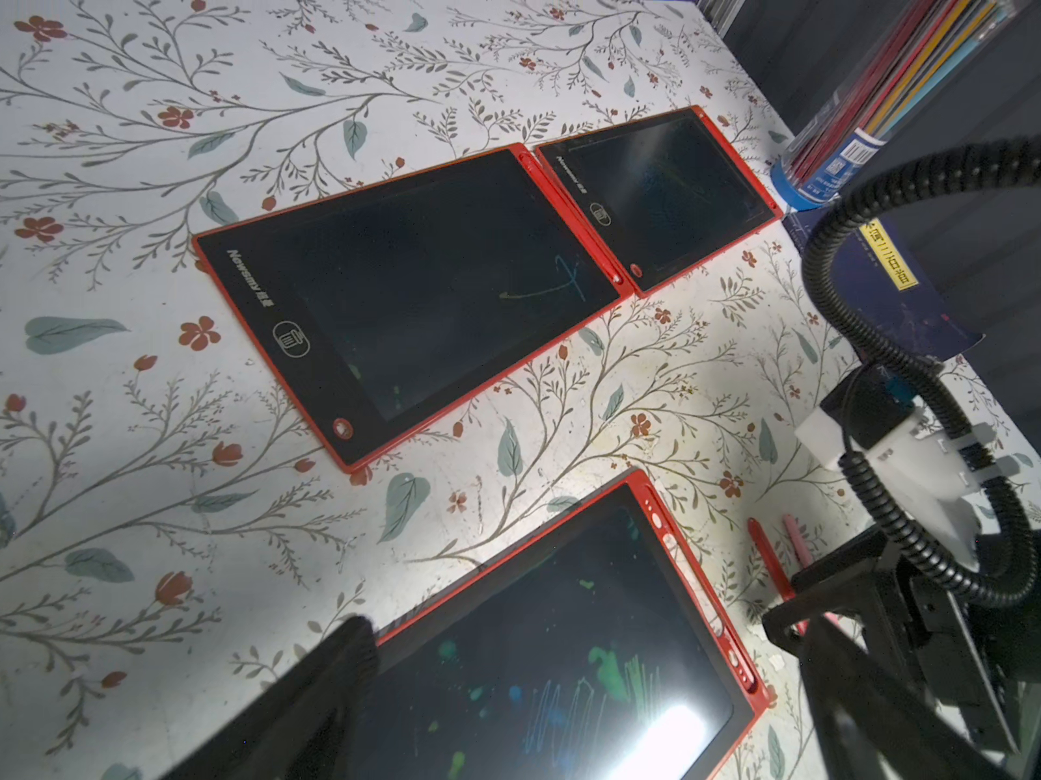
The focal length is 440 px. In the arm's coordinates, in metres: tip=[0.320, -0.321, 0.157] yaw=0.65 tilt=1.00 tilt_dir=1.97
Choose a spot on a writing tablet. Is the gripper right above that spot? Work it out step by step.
Writing tablet: pixel (397, 288)
Going straight down, the gripper lands at: (481, 633)
Offset right in the image ≈ -0.069 m
Offset up in the image ≈ 0.169 m
Image right, in the arm's axes = (cos(yaw), sin(yaw)) = (cos(0.65), sin(0.65)) = (0.796, 0.605)
Image up, in the arm's axes = (-sin(yaw), cos(yaw)) = (-0.605, 0.796)
Move = offset right × image right + offset up × image up = -0.069 × (0.796, 0.605) + 0.169 × (-0.605, 0.796) = (-0.157, 0.093) m
New position = tip + move = (0.320, -0.321) + (-0.157, 0.093) = (0.163, -0.228) m
Distance to move = √((-0.157)² + 0.093²) = 0.182 m
Lined up (within 0.02 m)? 0.182 ≥ 0.02, so no
